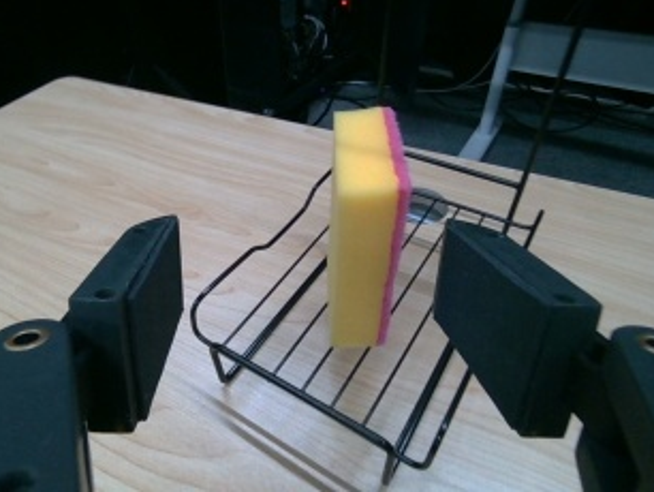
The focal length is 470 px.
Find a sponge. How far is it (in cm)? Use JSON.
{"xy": [370, 174], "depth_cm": 19.2}
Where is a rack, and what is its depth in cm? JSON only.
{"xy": [360, 386], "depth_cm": 27.6}
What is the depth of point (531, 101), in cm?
180.6
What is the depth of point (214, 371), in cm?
29.2
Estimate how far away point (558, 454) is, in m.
0.24
